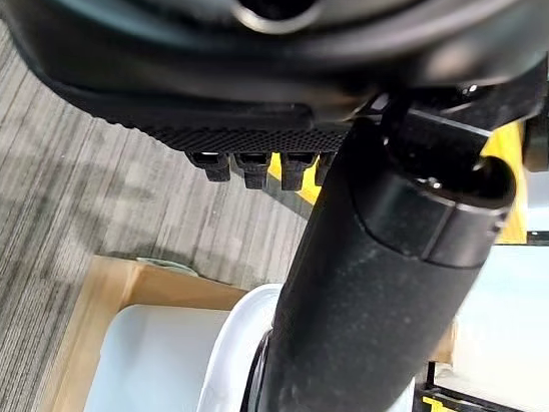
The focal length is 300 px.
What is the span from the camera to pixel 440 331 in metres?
0.08

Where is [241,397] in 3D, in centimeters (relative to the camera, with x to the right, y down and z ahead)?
(-2.5, 15.0, 23.6)

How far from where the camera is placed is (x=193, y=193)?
2.306 feet

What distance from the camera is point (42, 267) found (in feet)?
1.65

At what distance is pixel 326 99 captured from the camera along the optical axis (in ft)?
0.19

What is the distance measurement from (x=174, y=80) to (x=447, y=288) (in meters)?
0.07

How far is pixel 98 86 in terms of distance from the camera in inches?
2.23

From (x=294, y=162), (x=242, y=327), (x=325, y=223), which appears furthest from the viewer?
(x=242, y=327)

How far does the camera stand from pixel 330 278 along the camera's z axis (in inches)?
3.01

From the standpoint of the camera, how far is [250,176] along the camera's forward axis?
0.18 m

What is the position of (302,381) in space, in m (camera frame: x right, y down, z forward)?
(0.008, 0.053, 0.091)

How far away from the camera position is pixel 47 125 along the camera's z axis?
0.51 m

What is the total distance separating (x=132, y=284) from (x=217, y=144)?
48.0cm

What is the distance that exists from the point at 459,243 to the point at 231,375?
242 millimetres

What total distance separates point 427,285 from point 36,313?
62.2 centimetres

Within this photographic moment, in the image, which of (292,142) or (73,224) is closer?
(292,142)

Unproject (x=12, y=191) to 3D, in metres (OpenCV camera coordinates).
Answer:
(-0.410, -0.022, 0.479)

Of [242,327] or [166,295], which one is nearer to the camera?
[242,327]

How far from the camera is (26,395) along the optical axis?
0.49 meters

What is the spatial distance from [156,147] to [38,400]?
1.593ft

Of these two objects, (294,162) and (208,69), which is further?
(294,162)

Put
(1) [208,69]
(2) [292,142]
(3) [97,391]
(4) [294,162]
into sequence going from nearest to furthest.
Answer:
(1) [208,69]
(2) [292,142]
(4) [294,162]
(3) [97,391]
